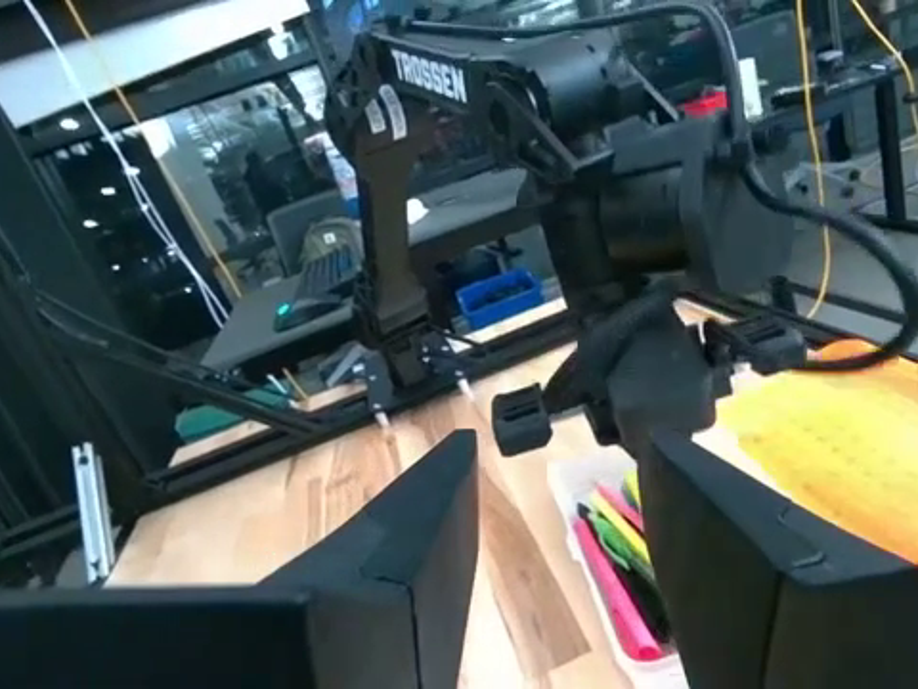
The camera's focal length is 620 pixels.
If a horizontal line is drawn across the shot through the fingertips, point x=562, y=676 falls below it.
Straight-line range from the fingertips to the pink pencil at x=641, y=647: 27.3 centimetres.
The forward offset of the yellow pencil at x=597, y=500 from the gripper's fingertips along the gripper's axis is 29.1 centimetres.
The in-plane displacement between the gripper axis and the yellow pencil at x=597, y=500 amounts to 6.2 centimetres right and 21.2 centimetres down.
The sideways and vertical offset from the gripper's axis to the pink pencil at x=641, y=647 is 6.6 centimetres right and 21.3 centimetres down.
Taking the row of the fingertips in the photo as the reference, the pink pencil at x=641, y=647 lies below it.
